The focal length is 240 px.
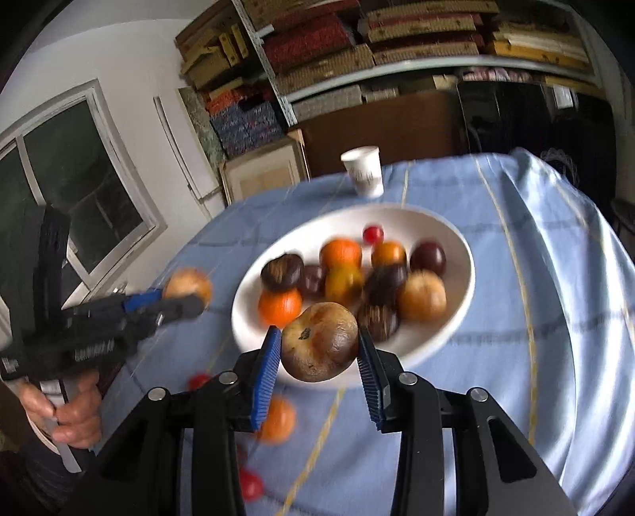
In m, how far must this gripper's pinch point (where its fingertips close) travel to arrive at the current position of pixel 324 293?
0.12

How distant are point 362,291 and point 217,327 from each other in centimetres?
19.7

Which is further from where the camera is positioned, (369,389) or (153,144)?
(153,144)

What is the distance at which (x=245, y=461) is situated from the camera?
150 millimetres

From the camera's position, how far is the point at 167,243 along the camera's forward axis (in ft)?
4.17

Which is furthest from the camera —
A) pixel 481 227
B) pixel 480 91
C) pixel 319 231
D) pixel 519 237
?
pixel 480 91

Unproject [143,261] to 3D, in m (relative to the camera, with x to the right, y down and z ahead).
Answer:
(-1.007, -0.051, 1.130)

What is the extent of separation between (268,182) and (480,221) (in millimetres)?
1321

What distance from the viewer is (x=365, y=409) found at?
164 mm

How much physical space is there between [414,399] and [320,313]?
0.07 meters

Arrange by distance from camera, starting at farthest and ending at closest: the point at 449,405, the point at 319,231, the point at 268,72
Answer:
1. the point at 268,72
2. the point at 319,231
3. the point at 449,405

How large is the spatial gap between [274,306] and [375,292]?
9.5 cm

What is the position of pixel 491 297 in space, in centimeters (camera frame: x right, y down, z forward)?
(16.5, 2.6, 19.2)

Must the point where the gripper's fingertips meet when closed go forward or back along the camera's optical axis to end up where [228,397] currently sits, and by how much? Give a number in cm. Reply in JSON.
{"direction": "back", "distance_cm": 6.0}

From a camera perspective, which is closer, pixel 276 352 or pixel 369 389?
pixel 369 389

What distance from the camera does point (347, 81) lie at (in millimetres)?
949

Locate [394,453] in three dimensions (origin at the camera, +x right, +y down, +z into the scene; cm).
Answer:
(5.2, 12.6, 12.9)

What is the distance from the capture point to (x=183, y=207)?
135.0 centimetres

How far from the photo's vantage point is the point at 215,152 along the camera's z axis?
1.49 metres

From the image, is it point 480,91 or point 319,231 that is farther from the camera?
point 480,91

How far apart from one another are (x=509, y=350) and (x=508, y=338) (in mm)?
11

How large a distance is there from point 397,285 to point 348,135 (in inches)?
47.13

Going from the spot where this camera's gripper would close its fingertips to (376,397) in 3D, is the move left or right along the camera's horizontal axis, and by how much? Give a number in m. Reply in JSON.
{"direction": "right", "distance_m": 0.018}

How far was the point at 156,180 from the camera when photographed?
115.9 cm

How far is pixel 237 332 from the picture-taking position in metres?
0.22

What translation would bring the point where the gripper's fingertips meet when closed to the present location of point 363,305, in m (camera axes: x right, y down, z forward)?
(0.037, -0.007, 0.076)

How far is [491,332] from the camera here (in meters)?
0.17
